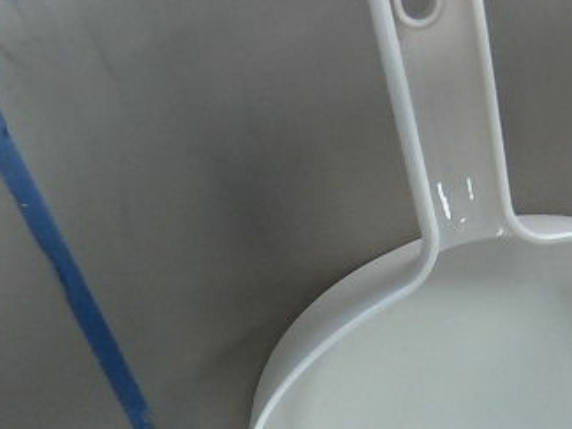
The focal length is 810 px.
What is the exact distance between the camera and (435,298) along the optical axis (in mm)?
333

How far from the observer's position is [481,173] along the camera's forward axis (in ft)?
1.067

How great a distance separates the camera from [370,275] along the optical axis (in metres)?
0.327

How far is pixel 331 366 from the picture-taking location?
1.090 ft

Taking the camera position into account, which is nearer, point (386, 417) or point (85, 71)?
point (85, 71)

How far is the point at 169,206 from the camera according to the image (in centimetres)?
31.4

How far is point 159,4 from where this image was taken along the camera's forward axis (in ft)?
0.989

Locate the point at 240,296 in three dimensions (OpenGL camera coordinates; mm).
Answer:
(-18, -33, -323)

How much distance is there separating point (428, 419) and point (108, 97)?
185 mm

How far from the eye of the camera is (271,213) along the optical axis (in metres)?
0.319

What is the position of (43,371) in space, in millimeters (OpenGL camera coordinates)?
(-96, -62, -319)

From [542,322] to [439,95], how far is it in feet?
0.345

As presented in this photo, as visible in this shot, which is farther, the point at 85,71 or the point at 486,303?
the point at 486,303

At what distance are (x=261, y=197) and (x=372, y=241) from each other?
4.8 centimetres

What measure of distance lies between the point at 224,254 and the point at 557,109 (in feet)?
0.469

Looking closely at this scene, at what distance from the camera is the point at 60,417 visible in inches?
12.74

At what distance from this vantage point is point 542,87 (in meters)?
0.322

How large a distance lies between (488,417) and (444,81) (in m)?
0.143

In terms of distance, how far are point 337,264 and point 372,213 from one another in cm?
2.5

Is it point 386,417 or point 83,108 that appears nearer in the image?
point 83,108

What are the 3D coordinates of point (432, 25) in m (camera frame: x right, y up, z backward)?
(0.055, 0.071, -0.314)
